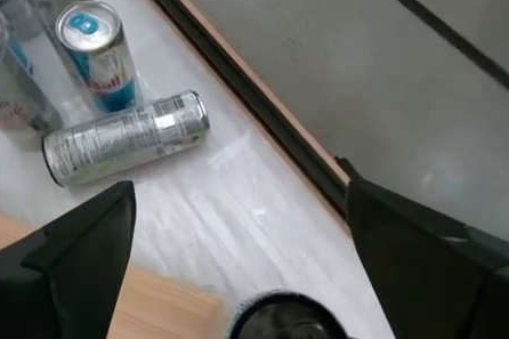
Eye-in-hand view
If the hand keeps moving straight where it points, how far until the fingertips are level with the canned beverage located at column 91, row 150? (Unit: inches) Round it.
Close to 9 inches.
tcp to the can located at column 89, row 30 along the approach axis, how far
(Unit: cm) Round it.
About 21 centimetres.
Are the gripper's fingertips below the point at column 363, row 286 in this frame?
No.
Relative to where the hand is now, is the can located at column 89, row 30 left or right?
It's left for the can located at column 89, row 30.
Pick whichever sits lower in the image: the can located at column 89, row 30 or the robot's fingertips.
The robot's fingertips are lower in the image.
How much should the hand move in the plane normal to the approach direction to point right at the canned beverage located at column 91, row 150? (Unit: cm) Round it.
Move the gripper 12 centimetres left and 7 centimetres down.
